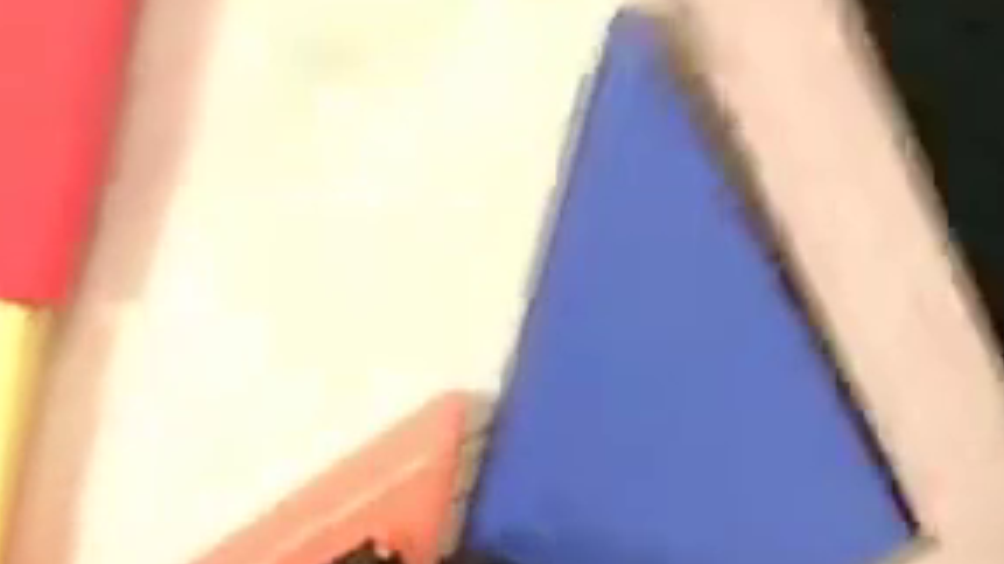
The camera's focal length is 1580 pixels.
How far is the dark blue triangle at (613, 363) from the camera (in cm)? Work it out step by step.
True size ~ 2.6 cm
Opposite edges: (495, 424), (786, 277)
Size in pixels = sqrt((786 - 495)**2 + (424 - 277)**2) = 326 px
Depth = focal length * true size / size in pixels = 1580 * 2.6 / 326 = 12.6 cm
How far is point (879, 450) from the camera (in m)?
0.133
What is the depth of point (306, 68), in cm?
12.2
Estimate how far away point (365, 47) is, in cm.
12.2
